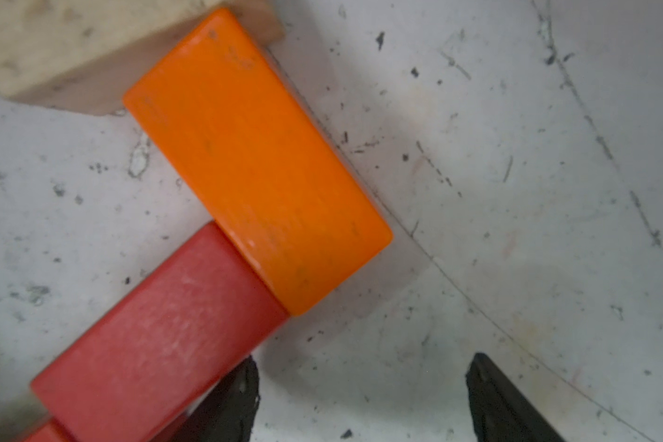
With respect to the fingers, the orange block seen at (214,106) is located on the left.
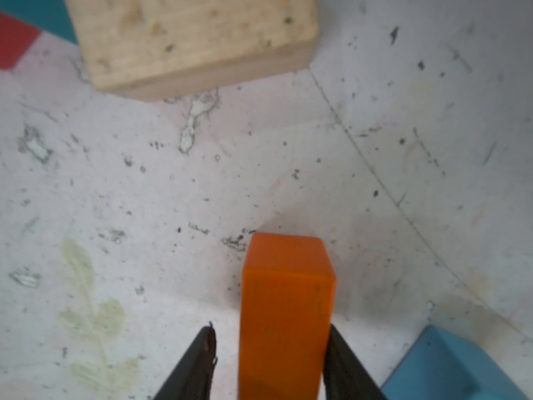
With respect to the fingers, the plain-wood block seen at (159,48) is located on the left.
